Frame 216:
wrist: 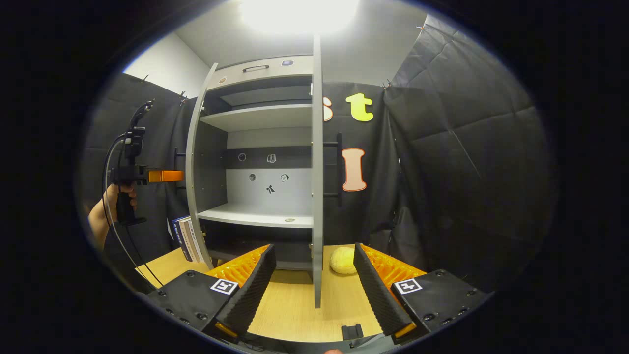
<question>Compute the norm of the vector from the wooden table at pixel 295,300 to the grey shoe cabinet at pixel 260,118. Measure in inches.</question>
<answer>34.6 inches</answer>
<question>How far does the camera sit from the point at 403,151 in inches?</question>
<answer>34.8 inches</answer>
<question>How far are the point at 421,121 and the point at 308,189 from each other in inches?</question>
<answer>28.4 inches</answer>
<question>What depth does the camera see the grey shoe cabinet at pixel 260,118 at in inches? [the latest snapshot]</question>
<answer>22.7 inches</answer>
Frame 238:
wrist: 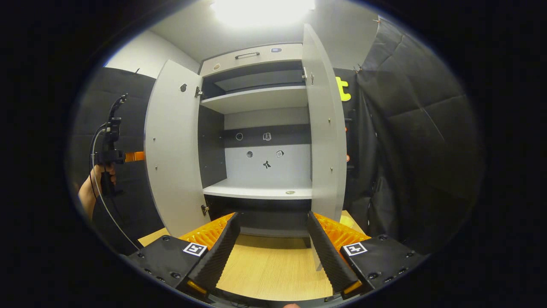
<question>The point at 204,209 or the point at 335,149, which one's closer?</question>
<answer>The point at 335,149</answer>
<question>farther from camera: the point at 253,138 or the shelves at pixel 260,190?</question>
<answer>The point at 253,138</answer>
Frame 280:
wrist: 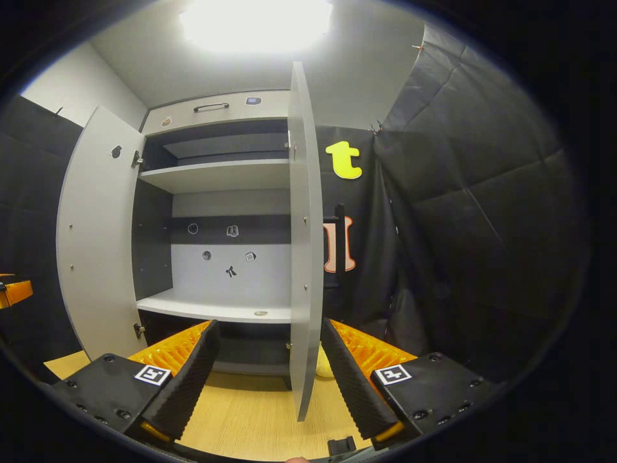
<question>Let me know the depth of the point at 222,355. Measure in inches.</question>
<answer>23.6 inches</answer>
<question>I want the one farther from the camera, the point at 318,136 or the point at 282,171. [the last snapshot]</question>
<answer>The point at 318,136</answer>
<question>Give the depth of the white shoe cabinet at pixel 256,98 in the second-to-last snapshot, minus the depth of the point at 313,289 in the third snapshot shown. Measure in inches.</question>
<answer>12.1 inches</answer>
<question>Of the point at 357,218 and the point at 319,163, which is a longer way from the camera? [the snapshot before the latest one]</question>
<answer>The point at 357,218</answer>
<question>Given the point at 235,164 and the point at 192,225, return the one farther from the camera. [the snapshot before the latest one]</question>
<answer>The point at 235,164</answer>
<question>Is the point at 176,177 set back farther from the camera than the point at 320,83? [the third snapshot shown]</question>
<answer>Nope</answer>
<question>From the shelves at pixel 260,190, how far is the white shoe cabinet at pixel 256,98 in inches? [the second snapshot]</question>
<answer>18.5 inches</answer>
